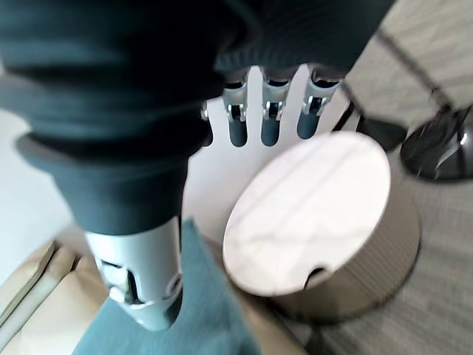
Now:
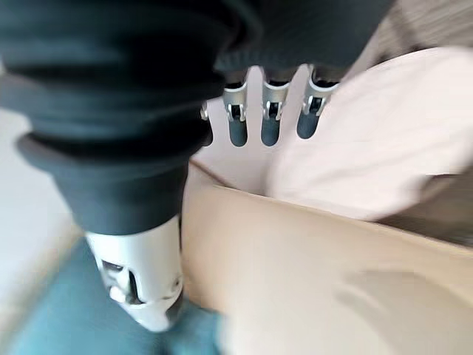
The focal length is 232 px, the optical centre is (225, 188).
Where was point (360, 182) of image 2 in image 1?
[268, 230]
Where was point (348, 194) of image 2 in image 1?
[257, 238]
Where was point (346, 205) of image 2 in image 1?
[252, 248]
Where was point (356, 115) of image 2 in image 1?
[289, 161]
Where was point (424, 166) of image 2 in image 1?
[312, 234]
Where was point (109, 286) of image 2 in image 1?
on the gripper
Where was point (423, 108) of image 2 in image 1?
[332, 177]
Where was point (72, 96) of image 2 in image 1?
on the gripper
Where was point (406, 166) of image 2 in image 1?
[302, 228]
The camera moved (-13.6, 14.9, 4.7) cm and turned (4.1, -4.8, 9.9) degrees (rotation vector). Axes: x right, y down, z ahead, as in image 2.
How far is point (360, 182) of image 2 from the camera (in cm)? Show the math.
Match in image 1: (268, 230)
Lens distortion: small
With the camera's turn undone = (268, 230) rotated by (-4.1, 4.8, -9.9) degrees = (298, 238)
Disparity in x = 298 - 360 = -62 px
Pixels from centre = 298 - 225 = 73 px
Depth = (focal length × move right - pixels from centre × move ahead) / disparity = (232 × (-13.6) - 73 × 4.7) / (-62) = (-3155.2 - 343.1) / (-62) = -3498.3 / (-62) = 56.4 cm
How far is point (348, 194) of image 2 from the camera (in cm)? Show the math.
Match in image 1: (257, 238)
Lens distortion: small
With the camera's turn undone = (257, 238) rotated by (-4.1, 4.8, -9.9) degrees = (288, 248)
Disparity in x = 288 - 348 = -60 px
Pixels from centre = 288 - 225 = 63 px
Depth = (focal length × move right - pixels from centre × move ahead) / disparity = (232 × (-13.6) - 63 × 4.7) / (-60) = (-3155.2 - 296.1) / (-60) = -3451.3 / (-60) = 57.5 cm
